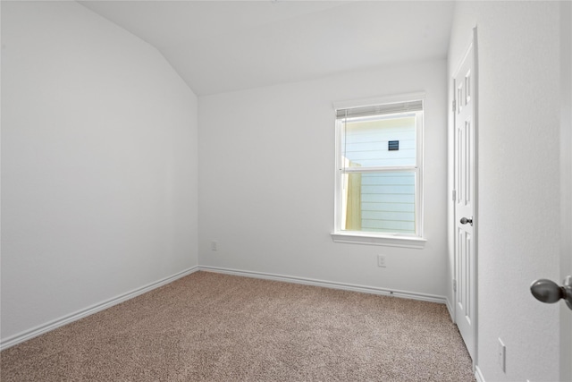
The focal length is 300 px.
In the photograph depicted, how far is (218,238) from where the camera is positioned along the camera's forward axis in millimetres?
3893

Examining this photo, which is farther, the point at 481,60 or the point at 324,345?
the point at 324,345

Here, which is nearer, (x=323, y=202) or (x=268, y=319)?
(x=268, y=319)

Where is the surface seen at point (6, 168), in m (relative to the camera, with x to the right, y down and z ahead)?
(-1.94, -0.16, 2.06)

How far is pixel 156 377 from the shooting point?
5.69 feet

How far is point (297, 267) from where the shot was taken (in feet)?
11.4

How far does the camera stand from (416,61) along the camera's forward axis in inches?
115

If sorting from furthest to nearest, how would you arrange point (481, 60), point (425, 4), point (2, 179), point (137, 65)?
point (137, 65) > point (425, 4) > point (2, 179) > point (481, 60)

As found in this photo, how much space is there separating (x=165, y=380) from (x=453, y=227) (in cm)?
233

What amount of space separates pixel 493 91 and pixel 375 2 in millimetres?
1593

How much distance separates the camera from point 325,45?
2.94m

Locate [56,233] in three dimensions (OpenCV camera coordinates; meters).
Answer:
(-1.84, 0.34, 2.38)

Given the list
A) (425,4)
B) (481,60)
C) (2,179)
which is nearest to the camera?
(481,60)

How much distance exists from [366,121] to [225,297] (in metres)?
2.39

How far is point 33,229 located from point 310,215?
2.47 metres

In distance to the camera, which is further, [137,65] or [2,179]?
[137,65]

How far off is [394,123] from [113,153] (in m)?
2.84

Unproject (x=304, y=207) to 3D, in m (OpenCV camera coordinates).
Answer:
(0.21, 0.19, 3.43)

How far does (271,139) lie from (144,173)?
1.47 meters

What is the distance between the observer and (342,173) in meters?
3.33

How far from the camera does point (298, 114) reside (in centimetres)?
344

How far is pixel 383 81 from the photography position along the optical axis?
3.07 m

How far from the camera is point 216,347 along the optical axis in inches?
81.2
